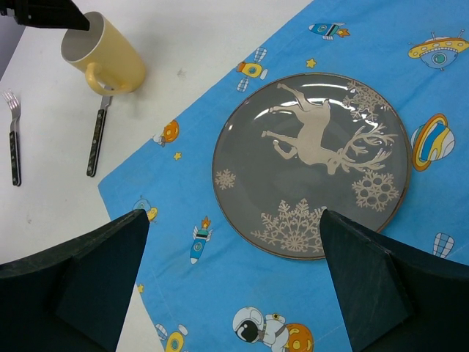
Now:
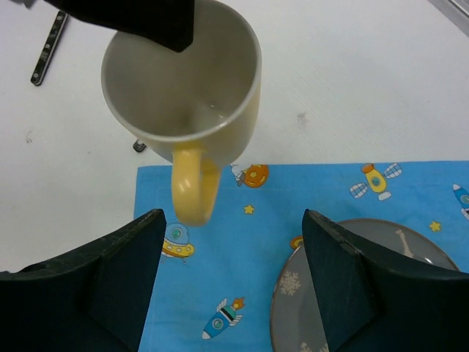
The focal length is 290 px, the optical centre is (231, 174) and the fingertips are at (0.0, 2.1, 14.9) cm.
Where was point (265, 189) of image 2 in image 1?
[181, 135]
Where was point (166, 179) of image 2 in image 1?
[117, 178]
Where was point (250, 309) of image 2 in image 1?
[215, 221]
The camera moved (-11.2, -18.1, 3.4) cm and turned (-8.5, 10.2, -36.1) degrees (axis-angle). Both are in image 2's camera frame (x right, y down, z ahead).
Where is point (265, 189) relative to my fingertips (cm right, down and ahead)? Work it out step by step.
Same point in image 1: (181, 135)
Lens distortion: small
Without the rotation = (181, 135) rotated by (8.5, -10.2, 36.1) degrees = (176, 50)
Disparity in y = 50 - 189 = -139 px
Pixels from centre = 50 - 174 = -124 px
Depth = (focal length × move down - pixels from centre × move ahead) / disparity = (290 × (-18.1) - (-124) × 3.4) / (-139) = (-5249 - (-421.6)) / (-139) = -4827.4 / (-139) = 34.7 cm
Right of the camera = (x - centre x) × depth / focal length = (265 - 231) × 34.7 / 290 = 4.1 cm
Down from the camera = (y - centre y) × depth / focal length = (189 - 174) × 34.7 / 290 = 1.8 cm
Offset = (right, down, depth) - fingertips = (4.1, 1.8, 34.7) - (0.0, 2.1, 14.9) = (4.1, -0.3, 19.8) cm
Between the fingers? no
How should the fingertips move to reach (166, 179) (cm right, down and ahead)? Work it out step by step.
Same point in image 1: (117, 178)
Lens distortion: small
Without the rotation = (117, 178) rotated by (8.5, -10.2, 36.1) degrees = (88, 42)
Disparity in y = 42 - 179 = -137 px
Pixels from centre = 42 - 174 = -132 px
Depth = (focal length × move down - pixels from centre × move ahead) / disparity = (290 × (-18.1) - (-132) × 3.4) / (-137) = (-5249 - (-448.8)) / (-137) = -4800.2 / (-137) = 35.0 cm
Right of the camera = (x - centre x) × depth / focal length = (166 - 231) × 35.0 / 290 = -7.8 cm
Down from the camera = (y - centre y) × depth / focal length = (179 - 174) × 35.0 / 290 = 0.6 cm
Offset = (right, down, depth) - fingertips = (-7.8, 0.6, 35.0) - (0.0, 2.1, 14.9) = (-7.8, -1.5, 20.1) cm
Between the fingers? no
